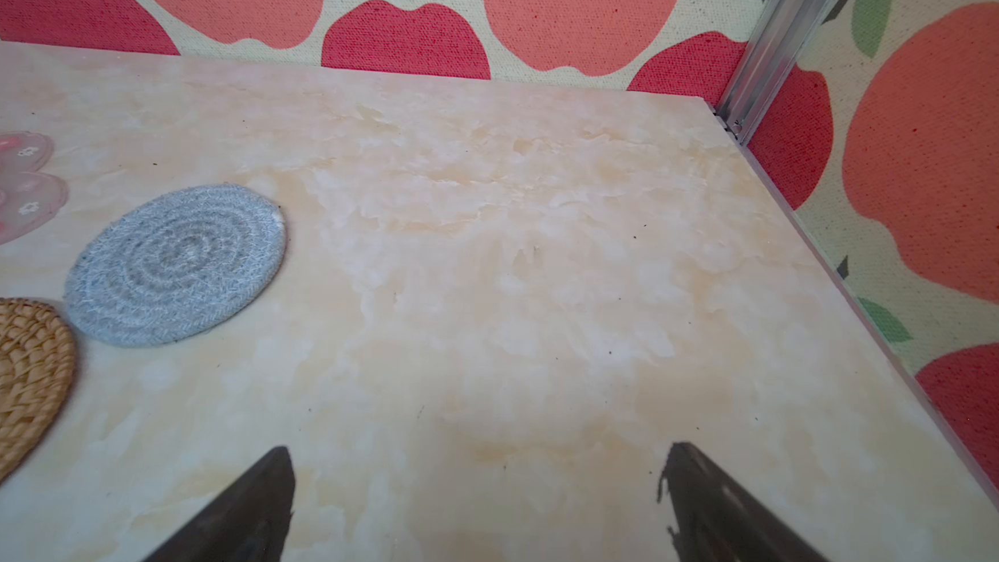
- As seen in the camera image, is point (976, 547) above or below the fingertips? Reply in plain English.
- Point (976, 547) appears below the fingertips in the camera image.
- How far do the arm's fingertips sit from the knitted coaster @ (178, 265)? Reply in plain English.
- It's 0.203m.
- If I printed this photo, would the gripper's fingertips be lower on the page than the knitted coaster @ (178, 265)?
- Yes.
